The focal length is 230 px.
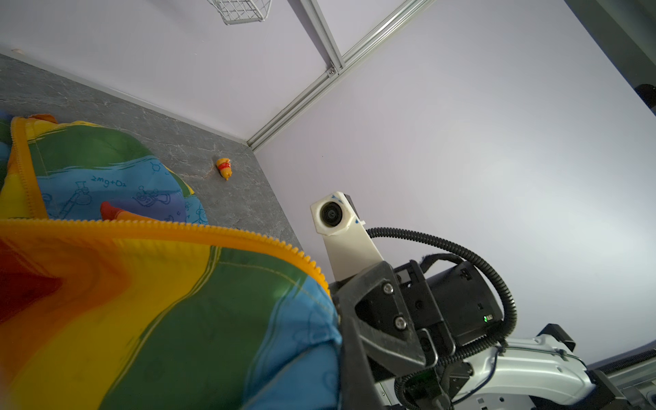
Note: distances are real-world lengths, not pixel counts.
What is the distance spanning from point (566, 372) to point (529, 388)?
0.145 feet

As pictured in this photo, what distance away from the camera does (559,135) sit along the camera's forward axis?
1.965ft

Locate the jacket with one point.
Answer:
[178, 319]

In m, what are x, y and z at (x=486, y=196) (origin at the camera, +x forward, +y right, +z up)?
(0.645, 0.431, 0.016)

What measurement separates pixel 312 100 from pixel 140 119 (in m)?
0.48

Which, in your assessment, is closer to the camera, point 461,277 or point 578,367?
point 461,277

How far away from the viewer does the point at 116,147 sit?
292 mm

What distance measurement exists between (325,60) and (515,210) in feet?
2.21

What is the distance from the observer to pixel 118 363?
0.262 ft

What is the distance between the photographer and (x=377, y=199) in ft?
2.38

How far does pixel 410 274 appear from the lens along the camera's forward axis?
167 mm

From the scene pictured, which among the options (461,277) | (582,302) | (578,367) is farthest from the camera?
(582,302)

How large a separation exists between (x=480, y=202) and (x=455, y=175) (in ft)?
0.32

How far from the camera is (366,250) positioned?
0.560 feet

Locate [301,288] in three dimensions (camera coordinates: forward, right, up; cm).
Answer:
(8.9, -1.1, -3.1)

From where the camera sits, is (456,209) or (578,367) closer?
(578,367)

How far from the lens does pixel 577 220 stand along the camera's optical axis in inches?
23.08

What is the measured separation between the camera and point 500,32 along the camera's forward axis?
635mm
